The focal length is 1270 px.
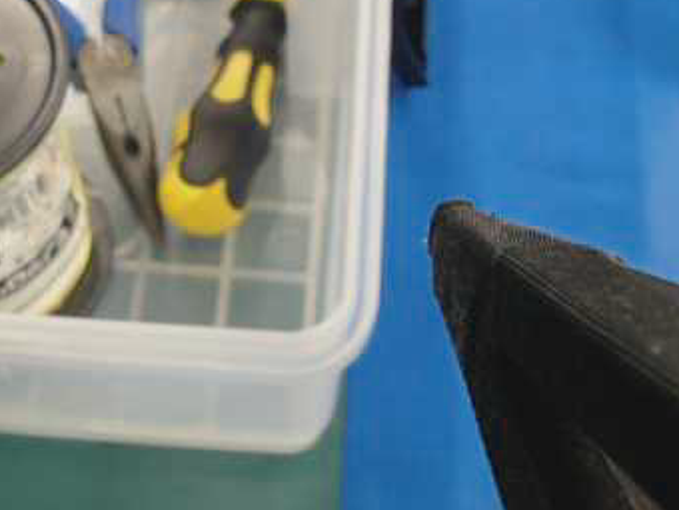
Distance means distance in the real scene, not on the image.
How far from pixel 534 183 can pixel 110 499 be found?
6.40 inches

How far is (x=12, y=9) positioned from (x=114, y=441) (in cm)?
11.7

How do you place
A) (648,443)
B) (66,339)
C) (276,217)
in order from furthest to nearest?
(276,217) > (66,339) > (648,443)

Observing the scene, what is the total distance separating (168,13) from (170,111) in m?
0.042

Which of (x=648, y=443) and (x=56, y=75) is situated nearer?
(x=648, y=443)

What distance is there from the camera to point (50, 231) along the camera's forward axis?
1.047ft

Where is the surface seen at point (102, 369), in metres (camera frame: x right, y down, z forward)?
(-0.052, 0.025, 0.278)

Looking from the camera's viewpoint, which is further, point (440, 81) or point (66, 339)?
point (440, 81)

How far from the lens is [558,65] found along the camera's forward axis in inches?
16.81

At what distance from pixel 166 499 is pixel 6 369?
0.230ft

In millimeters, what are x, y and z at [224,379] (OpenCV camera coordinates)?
(-25, 27, 279)

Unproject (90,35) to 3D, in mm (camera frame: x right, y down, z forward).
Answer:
(-83, -74, 418)

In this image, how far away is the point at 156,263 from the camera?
1.234ft

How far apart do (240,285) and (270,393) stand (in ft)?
0.266

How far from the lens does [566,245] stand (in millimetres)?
144

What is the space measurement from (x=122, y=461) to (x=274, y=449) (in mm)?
41

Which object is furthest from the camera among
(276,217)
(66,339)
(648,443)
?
(276,217)

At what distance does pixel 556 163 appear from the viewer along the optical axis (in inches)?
15.98

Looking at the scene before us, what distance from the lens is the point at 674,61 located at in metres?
0.430

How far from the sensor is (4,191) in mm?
289

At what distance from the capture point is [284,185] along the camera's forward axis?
15.51 inches

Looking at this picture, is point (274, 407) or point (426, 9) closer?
point (274, 407)

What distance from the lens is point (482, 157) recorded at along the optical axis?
0.406m
